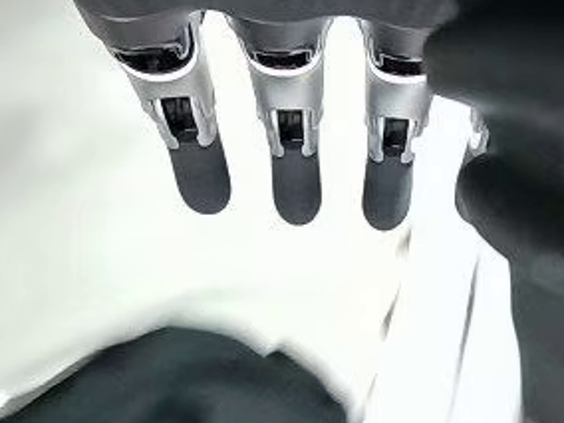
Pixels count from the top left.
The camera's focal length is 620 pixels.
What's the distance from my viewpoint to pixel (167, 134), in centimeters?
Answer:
I'd estimate 16.5 cm.
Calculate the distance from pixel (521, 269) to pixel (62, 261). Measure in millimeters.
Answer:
Roughly 313 mm.
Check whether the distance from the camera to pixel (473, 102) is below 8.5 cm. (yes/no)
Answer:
yes
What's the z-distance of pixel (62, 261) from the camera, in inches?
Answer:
That's 13.5 in.
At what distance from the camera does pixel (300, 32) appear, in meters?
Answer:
Close to 0.137 m.
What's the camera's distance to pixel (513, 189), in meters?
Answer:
Estimated at 0.062 m.
